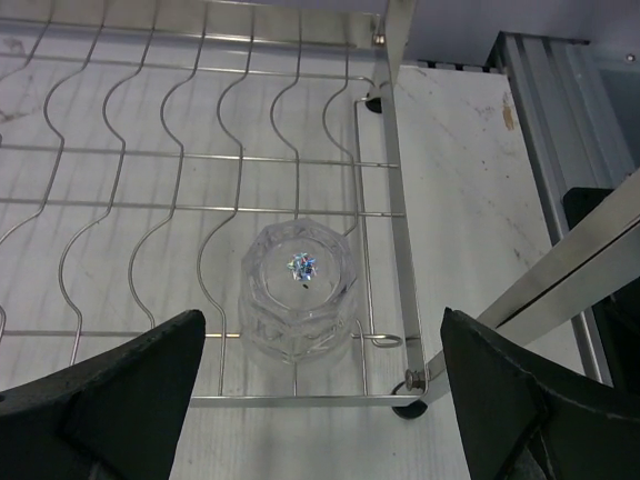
Input: For my lab report, what is the width of the inner tumbler?
1) 1.9 inches 2) 1.1 inches
Output: 1
Input: I'm about to grab the small shiny sticker. How wide is it?
1) 0.5 inches 2) 2.0 inches 3) 0.9 inches
Output: 1
